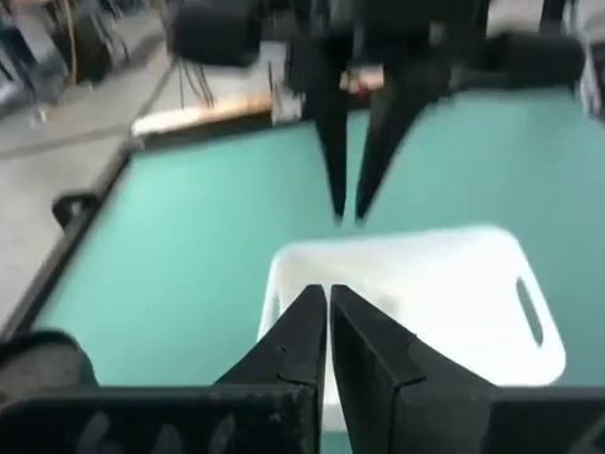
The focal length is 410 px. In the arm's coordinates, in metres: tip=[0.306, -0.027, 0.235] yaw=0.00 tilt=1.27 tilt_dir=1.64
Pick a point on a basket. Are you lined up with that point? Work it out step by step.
Basket: pixel (437, 290)
Spot straight below the gripper: below the picture
Offset right in the picture ≈ 0.082 m
Offset up in the picture ≈ 0.183 m
Picture right, in the arm's axes = (cos(yaw), sin(yaw)) = (cos(0.00), sin(0.00)) = (1.000, 0.000)
Picture up, in the arm's axes = (-sin(yaw), cos(yaw)) = (0.000, 1.000)
Move = offset right × picture right + offset up × picture up = 0.082 × (1.000, 0.000) + 0.183 × (0.000, 1.000) = (0.082, 0.183) m
Goal = tip + move = (0.306, -0.027) + (0.082, 0.183) = (0.388, 0.156) m
Distance to move = √(0.082² + 0.183²) = 0.201 m
Lined up (within 0.02 m)? 0.201 ≥ 0.02, so no
